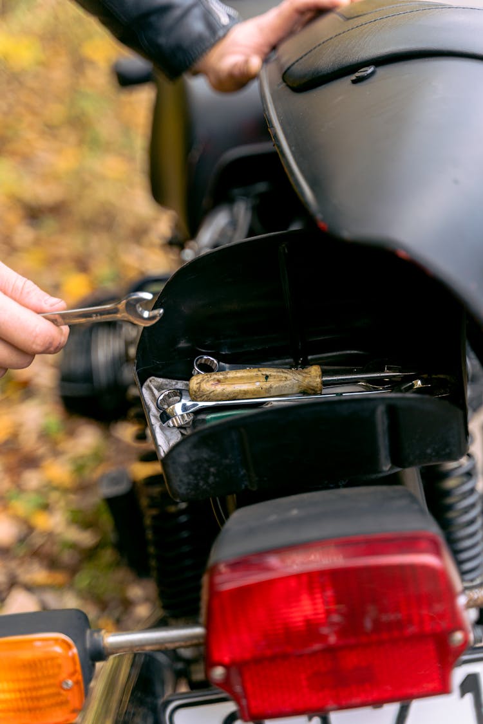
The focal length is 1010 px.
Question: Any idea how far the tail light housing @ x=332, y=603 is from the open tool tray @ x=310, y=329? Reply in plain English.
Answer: I get 20.8 cm.

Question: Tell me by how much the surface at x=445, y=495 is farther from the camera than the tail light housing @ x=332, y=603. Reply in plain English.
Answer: About 29.5 cm.

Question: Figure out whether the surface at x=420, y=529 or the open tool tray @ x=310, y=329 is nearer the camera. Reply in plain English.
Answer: The surface at x=420, y=529 is nearer.

